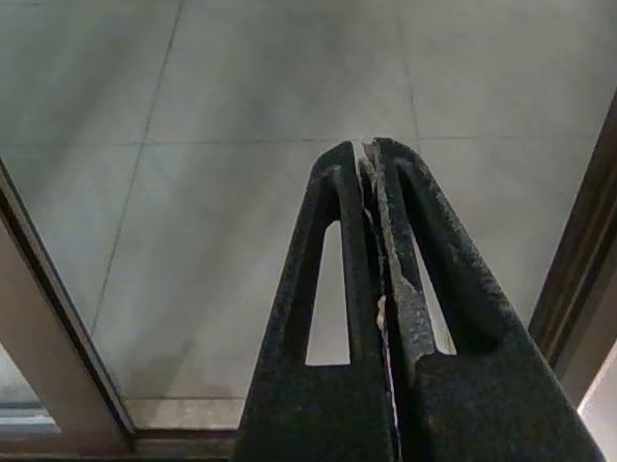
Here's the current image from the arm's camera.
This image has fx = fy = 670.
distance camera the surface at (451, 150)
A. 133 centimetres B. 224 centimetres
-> A
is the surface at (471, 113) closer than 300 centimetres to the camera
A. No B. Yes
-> B
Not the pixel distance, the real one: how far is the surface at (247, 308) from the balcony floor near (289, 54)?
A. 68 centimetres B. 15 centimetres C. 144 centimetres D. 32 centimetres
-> A
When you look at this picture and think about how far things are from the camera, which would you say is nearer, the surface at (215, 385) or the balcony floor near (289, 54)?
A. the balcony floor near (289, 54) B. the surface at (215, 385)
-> B
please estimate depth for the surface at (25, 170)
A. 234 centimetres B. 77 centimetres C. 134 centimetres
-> C
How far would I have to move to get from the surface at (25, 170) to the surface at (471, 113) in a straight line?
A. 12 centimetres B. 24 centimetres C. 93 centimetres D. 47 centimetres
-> C
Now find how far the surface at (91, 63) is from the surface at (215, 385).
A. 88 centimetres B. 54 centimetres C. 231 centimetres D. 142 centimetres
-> A
